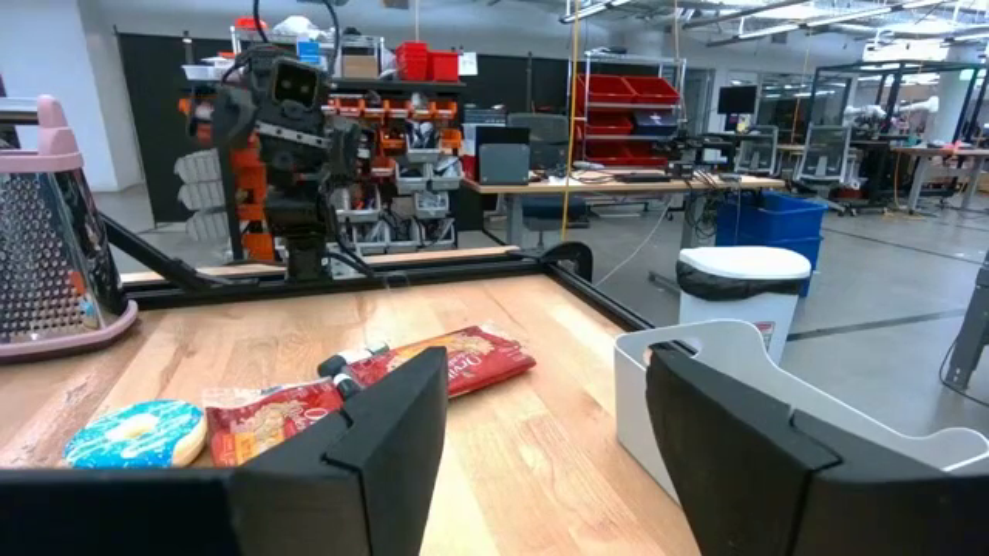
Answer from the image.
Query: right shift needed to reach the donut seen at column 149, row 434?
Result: no
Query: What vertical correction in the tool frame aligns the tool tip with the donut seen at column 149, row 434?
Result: 16.7 centimeters down
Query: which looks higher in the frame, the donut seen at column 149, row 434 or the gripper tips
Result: the gripper tips
